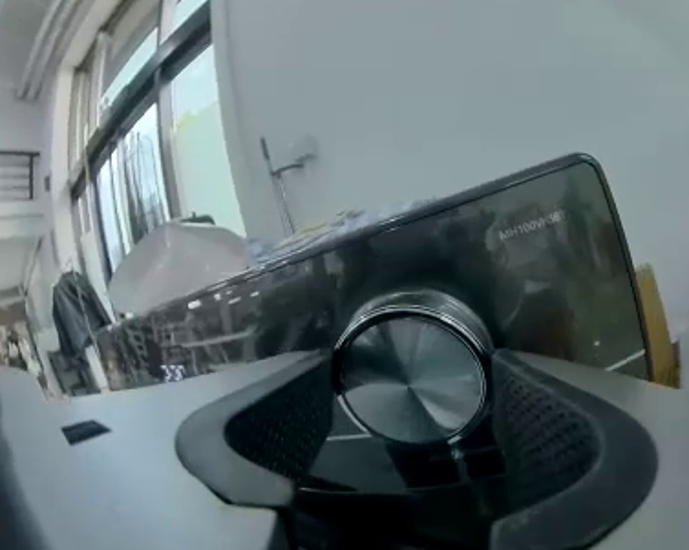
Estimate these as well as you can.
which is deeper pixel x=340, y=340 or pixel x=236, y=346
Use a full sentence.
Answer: Depth comparison of pixel x=340, y=340 and pixel x=236, y=346: the farther is pixel x=236, y=346.
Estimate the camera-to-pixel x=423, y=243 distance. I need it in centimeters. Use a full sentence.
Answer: From the viewpoint of this photo, pixel x=423, y=243 is 11.0 cm away.
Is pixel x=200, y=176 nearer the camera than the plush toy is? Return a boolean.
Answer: This image doesn't seem to have a plush toy in it.
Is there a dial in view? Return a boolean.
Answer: true
